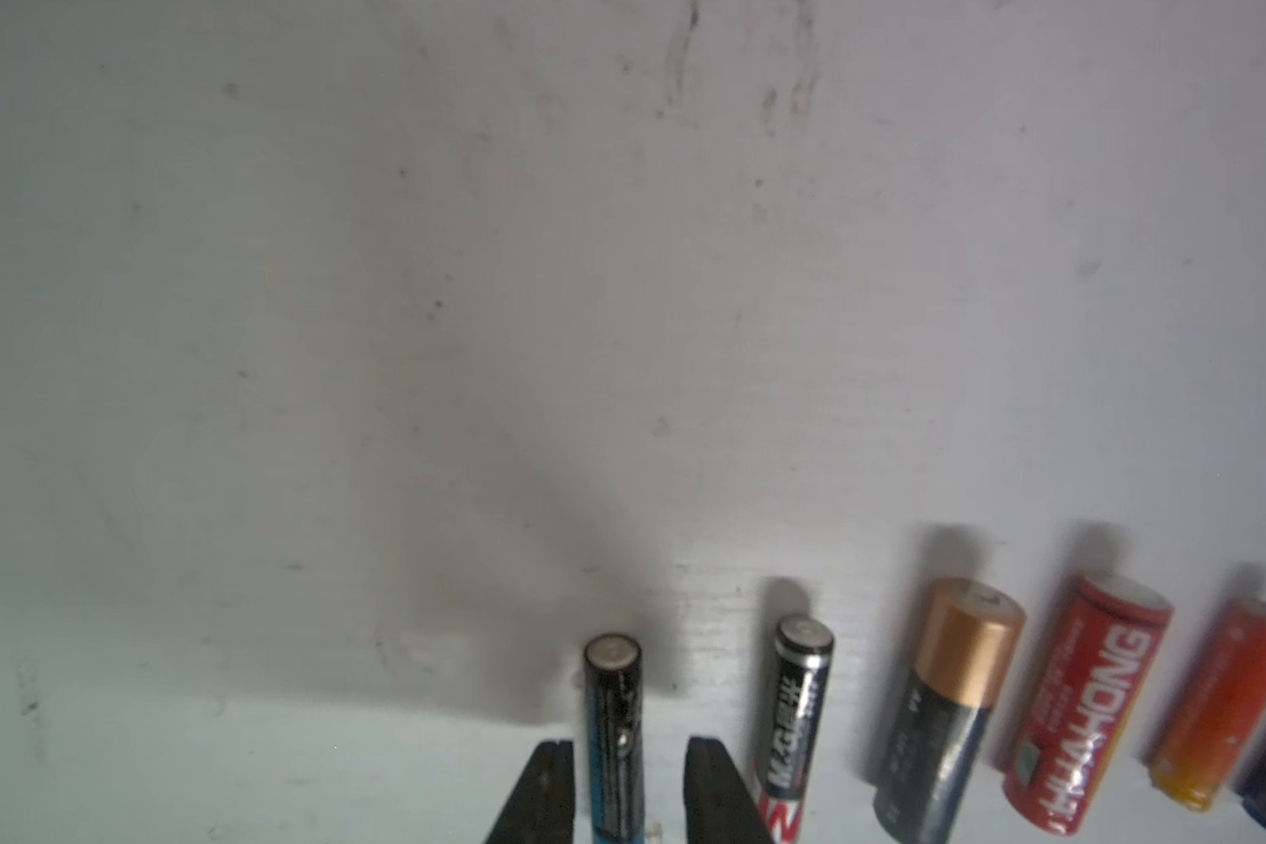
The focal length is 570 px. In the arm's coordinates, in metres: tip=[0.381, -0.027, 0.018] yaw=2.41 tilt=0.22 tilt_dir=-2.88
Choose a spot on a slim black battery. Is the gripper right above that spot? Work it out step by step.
Slim black battery: at (613, 735)
Where the gripper would land: (636, 763)
Offset right in the image ≈ -0.003 m
Offset up in the image ≈ 0.007 m
Image right, in the arm's axes = (cos(yaw), sin(yaw)) = (cos(2.41), sin(2.41)) = (-0.744, 0.668)
Image up, in the arm's axes = (-sin(yaw), cos(yaw)) = (-0.668, -0.744)
Move = offset right * image right + offset up * image up = -0.003 * (-0.744, 0.668) + 0.007 * (-0.668, -0.744) = (-0.002, -0.007) m
New position = tip + move = (0.381, -0.027) + (-0.002, -0.007) = (0.379, -0.034) m
Length of the move = sqrt((-0.002)^2 + (-0.007)^2) = 0.007 m
Lined up (within 0.02 m)? 0.007 < 0.02, so yes
